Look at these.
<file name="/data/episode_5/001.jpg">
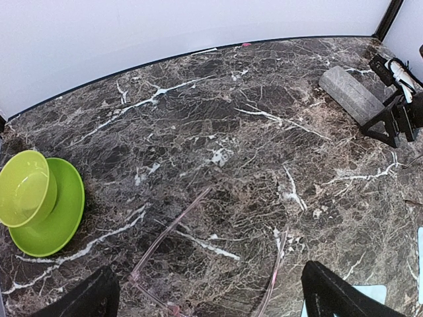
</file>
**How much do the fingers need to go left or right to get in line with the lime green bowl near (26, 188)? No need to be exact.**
279 millimetres to the left

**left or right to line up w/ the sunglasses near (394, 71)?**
Right

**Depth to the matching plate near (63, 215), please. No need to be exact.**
266 millimetres

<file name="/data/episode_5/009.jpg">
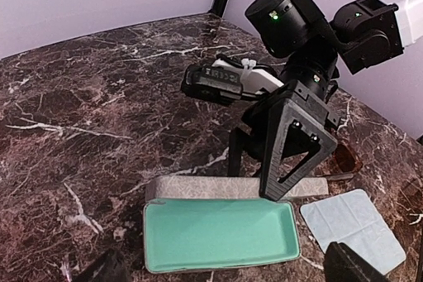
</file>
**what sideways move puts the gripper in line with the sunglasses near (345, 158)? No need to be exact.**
189 millimetres to the right

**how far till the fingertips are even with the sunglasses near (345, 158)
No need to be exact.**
282 millimetres

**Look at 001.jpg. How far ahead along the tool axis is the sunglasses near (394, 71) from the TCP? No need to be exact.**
229 millimetres

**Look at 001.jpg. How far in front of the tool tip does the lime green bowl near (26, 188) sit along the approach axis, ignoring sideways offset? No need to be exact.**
165 millimetres

